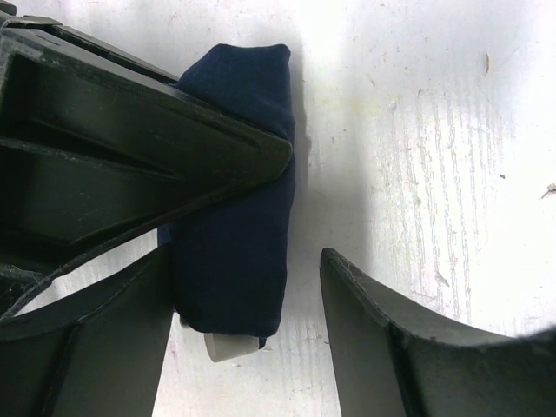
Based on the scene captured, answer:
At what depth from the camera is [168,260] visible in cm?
12.8

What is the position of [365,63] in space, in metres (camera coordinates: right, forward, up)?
(0.032, 0.139, 0.053)

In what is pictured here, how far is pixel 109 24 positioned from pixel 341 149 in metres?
0.109

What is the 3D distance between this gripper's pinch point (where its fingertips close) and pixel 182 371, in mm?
72

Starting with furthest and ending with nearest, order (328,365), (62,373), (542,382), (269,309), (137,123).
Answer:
(328,365)
(269,309)
(137,123)
(62,373)
(542,382)

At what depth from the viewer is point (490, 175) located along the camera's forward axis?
0.138m

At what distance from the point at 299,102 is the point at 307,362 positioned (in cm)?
10.9

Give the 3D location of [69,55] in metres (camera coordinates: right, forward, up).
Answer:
(-0.047, 0.083, 0.035)

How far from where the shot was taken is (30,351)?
0.176 feet

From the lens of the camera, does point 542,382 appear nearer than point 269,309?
Yes

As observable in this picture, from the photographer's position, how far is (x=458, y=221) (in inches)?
5.61

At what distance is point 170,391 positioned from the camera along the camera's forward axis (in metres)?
0.177

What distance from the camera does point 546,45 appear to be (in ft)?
0.422

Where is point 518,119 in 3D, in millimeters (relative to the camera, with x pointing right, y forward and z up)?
(83, 134, 31)

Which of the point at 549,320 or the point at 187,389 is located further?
the point at 187,389

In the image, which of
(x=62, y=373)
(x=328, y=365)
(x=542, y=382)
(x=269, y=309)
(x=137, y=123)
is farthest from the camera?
(x=328, y=365)

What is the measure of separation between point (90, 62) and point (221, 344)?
9.7 centimetres

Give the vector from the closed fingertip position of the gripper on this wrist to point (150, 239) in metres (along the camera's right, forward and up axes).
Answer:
(-0.045, 0.017, 0.005)

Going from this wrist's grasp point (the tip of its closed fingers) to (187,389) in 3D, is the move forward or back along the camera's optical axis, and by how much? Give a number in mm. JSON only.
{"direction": "forward", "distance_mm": 26}

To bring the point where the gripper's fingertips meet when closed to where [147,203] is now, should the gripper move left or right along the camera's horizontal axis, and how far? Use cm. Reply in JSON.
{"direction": "left", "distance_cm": 2.7}

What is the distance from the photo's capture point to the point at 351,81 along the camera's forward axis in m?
0.141

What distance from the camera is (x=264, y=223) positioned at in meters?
0.124

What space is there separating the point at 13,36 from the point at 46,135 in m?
0.023

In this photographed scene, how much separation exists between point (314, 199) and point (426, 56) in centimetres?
6.5

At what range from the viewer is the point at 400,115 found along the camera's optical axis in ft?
0.459

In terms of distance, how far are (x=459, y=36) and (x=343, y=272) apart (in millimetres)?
92

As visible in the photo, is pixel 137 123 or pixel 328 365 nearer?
pixel 137 123
